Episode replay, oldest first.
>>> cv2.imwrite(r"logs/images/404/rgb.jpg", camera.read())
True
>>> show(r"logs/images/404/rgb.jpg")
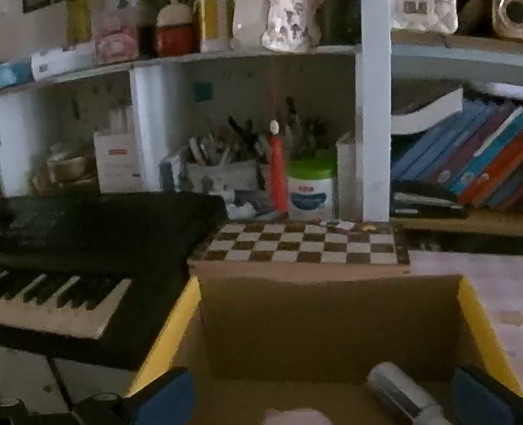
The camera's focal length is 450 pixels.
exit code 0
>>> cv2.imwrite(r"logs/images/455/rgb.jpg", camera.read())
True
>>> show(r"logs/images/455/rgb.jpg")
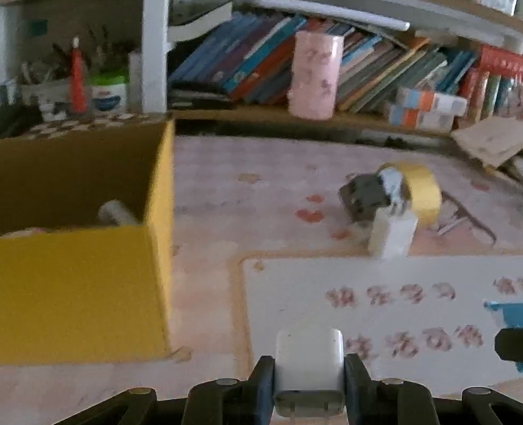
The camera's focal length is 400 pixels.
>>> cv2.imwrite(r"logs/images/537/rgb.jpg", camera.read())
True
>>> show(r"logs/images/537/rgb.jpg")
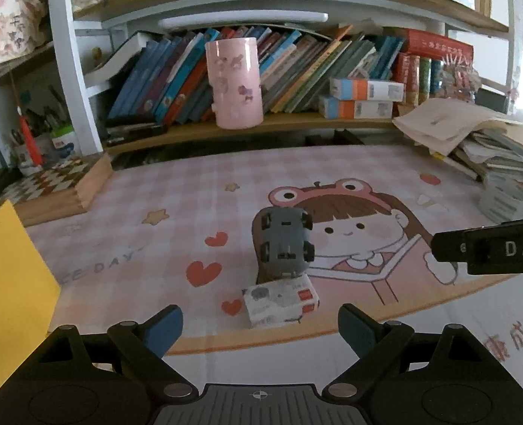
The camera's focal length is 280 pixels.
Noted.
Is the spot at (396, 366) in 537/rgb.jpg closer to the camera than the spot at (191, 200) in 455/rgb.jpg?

yes

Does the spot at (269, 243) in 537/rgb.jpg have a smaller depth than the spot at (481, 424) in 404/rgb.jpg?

no

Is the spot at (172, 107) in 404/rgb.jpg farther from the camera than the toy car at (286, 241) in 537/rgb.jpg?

yes

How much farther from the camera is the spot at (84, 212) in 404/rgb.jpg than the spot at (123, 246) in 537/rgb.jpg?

46.2 centimeters

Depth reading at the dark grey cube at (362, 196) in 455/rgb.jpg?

43.0 centimeters

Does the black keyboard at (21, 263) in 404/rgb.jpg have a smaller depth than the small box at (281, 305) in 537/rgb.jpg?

no

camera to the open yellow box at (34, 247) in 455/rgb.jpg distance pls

20.2 centimeters

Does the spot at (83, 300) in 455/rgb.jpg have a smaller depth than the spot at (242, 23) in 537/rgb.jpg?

yes

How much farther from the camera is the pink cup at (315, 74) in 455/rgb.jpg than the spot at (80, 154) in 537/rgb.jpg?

15.0 centimeters

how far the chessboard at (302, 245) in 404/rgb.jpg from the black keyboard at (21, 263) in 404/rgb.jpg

43.5 centimeters

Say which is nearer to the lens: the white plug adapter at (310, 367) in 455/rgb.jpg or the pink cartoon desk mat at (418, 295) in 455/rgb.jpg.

the white plug adapter

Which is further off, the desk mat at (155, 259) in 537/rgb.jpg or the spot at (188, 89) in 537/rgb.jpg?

the spot at (188, 89) in 537/rgb.jpg

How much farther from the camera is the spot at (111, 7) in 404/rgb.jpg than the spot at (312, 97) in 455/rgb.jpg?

18.2 centimeters

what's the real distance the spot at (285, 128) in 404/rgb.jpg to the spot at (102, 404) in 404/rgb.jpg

75.7 centimeters

